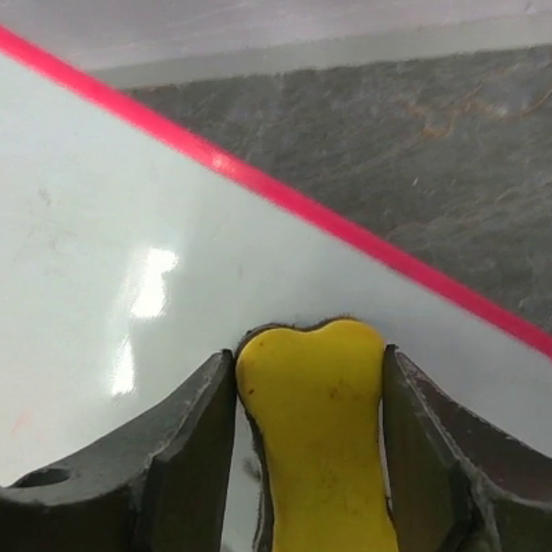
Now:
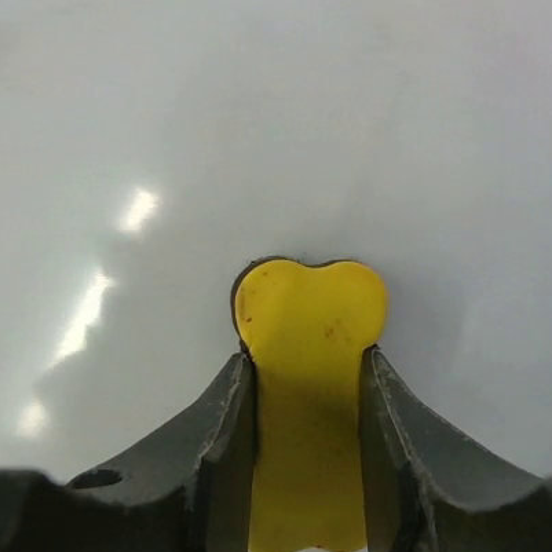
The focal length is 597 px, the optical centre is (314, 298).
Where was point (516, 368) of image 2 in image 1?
out of view
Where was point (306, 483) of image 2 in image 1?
moved
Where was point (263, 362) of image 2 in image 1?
moved
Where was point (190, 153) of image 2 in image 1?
out of view
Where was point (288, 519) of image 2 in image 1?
moved
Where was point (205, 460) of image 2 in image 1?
on the gripper
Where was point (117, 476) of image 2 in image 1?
on the gripper
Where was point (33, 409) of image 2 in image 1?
out of view
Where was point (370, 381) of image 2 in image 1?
on the gripper
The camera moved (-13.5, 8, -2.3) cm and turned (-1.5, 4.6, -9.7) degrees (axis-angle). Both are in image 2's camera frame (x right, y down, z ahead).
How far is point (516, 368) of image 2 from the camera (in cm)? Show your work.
In image 1: out of view, so can't triangulate
Depth by eye ~ 19.3 cm
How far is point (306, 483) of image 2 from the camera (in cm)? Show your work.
In image 1: it moved, so can't triangulate
Depth by eye ~ 13.8 cm
